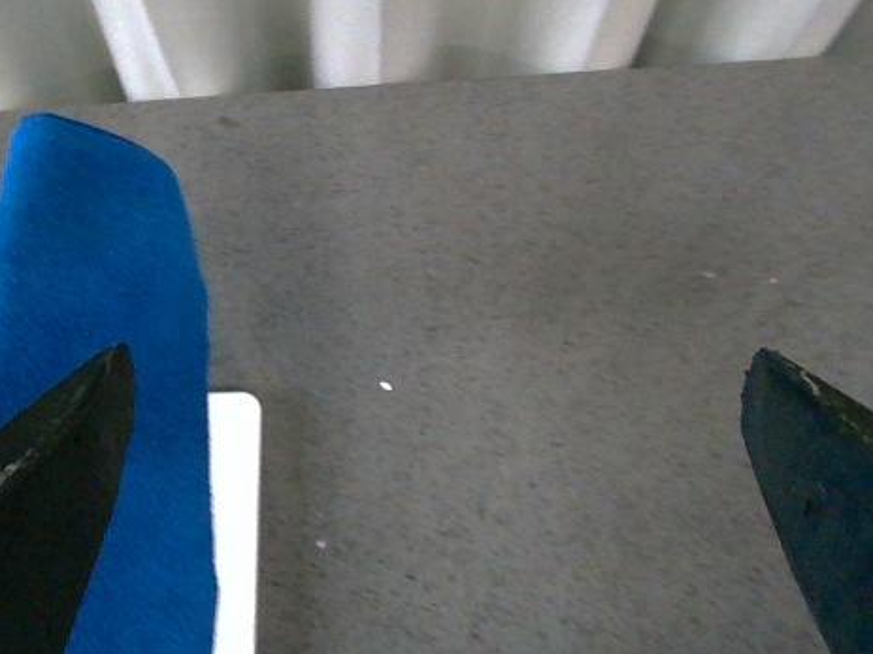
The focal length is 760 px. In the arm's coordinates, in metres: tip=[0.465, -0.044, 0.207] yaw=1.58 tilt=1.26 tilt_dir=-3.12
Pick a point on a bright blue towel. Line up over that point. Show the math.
Bright blue towel: at (82, 261)
Spot straight below the gripper: below the image
Error right in the image ≈ -0.118 m
Error up in the image ≈ 0.127 m
Image right, in the arm's axes = (cos(yaw), sin(yaw)) = (cos(1.58), sin(1.58)) = (-0.009, 1.000)
Image up, in the arm's axes = (-sin(yaw), cos(yaw)) = (-1.000, -0.009)
Move = error right * image right + error up * image up = -0.118 * (-0.009, 1.000) + 0.127 * (-1.000, -0.009) = (-0.126, -0.119) m
New position = tip + move = (0.465, -0.044) + (-0.126, -0.119) = (0.339, -0.163) m
Length of the move = sqrt((-0.126)^2 + (-0.119)^2) = 0.173 m
Already lined up (within 0.02 m)? 0.173 >= 0.02, so no
